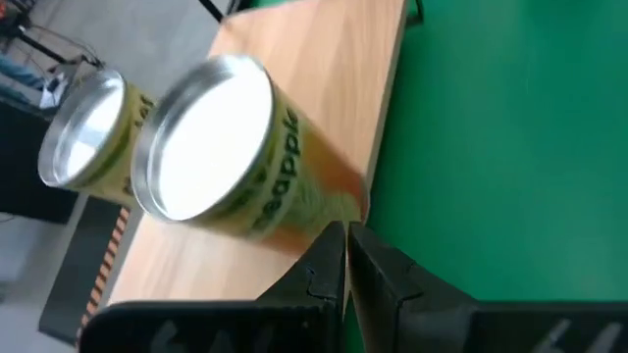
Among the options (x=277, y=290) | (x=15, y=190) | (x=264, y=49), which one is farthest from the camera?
(x=15, y=190)

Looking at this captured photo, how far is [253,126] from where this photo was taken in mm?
112

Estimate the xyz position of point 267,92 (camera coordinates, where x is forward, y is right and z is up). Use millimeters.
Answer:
(114, -18, 31)

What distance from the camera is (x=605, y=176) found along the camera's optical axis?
175mm

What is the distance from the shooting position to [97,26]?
3.195 meters

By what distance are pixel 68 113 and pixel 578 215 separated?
0.967 ft

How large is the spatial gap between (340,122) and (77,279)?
2.315 metres

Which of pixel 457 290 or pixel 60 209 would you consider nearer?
pixel 457 290

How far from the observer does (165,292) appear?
0.774 ft

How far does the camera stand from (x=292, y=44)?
0.876ft

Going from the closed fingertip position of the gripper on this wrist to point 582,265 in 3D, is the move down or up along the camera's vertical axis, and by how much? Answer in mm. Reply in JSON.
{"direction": "down", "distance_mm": 26}

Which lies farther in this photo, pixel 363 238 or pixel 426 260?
pixel 426 260

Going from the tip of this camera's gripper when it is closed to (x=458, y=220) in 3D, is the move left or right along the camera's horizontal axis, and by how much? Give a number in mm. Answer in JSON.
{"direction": "right", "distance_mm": 81}

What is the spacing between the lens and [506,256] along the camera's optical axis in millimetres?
183

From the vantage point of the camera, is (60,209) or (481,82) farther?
(60,209)

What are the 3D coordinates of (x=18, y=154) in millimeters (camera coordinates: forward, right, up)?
(1925, -1829, 153)

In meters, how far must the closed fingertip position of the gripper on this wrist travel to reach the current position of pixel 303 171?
0.036

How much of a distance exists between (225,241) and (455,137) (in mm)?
178

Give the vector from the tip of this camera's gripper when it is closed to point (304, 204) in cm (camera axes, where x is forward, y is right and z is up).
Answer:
(3.1, -1.5, 0.8)

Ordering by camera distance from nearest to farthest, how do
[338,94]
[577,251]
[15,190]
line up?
[577,251] < [338,94] < [15,190]

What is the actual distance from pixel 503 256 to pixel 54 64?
4041 millimetres

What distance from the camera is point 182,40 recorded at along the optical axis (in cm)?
232.4

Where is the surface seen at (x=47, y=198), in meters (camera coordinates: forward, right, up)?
(2.044, -1.752, -0.124)

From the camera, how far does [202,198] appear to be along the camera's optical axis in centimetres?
11.1

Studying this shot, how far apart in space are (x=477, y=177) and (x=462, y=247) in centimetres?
4.7

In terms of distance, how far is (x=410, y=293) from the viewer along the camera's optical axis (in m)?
0.060

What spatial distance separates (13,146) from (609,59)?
104.50 inches
